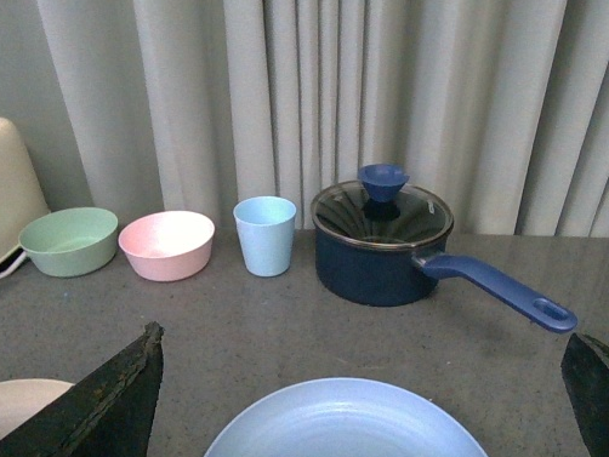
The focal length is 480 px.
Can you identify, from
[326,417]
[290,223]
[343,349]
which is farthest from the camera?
[290,223]

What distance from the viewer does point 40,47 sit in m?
0.62

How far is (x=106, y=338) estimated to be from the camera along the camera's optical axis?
0.50 metres

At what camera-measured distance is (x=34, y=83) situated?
0.65 metres

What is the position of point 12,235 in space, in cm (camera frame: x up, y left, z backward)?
(-0.9, 36.8, -61.6)

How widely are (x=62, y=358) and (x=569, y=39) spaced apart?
2.174 ft

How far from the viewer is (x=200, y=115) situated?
0.64m

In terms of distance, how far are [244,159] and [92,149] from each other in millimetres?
204

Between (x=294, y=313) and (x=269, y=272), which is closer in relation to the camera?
(x=294, y=313)

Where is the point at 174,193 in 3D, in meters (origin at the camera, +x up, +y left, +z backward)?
(0.049, 0.183, -0.687)

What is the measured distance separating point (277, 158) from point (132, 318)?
0.28 meters

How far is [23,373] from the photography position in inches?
18.16

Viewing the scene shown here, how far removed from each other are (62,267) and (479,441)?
1.628 feet

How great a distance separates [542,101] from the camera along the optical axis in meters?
0.59

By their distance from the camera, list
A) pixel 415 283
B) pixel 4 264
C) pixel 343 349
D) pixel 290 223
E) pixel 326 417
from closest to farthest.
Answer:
pixel 326 417
pixel 343 349
pixel 415 283
pixel 290 223
pixel 4 264

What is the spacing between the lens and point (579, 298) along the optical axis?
56.1 centimetres

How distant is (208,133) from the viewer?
662 mm

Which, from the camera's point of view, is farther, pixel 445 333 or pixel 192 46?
pixel 192 46

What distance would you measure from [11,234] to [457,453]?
574mm

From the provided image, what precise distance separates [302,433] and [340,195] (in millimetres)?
304

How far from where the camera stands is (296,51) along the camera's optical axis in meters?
0.58

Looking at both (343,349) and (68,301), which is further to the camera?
(68,301)

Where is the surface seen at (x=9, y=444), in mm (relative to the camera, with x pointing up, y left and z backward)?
(-30, 41, -67)
